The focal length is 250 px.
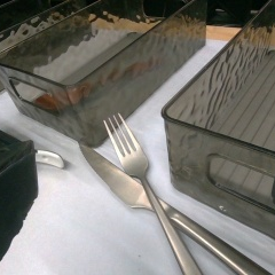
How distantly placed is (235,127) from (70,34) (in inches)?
10.38

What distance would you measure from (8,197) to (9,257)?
14.7 cm

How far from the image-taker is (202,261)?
16.3 centimetres

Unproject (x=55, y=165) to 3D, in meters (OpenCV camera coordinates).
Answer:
(-0.079, 0.027, 0.236)

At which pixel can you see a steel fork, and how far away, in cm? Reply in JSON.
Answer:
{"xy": [139, 172], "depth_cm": 21.8}

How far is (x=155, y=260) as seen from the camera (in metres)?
0.168

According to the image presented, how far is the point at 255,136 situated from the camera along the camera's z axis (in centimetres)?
23.2

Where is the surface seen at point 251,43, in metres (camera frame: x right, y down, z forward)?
(0.117, -0.097, 0.259)

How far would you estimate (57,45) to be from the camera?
0.346 meters

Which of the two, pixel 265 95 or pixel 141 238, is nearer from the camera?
pixel 141 238

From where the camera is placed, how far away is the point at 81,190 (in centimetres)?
22.0

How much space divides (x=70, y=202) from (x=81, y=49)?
0.841 ft

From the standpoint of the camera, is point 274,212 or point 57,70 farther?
point 57,70

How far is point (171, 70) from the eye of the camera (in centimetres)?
32.1

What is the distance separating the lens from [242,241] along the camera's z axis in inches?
6.67

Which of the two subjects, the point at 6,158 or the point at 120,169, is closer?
the point at 6,158

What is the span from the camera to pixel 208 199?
18.3cm

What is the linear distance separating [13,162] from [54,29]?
31.2cm

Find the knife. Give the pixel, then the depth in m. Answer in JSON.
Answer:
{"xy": [116, 177], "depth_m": 0.221}
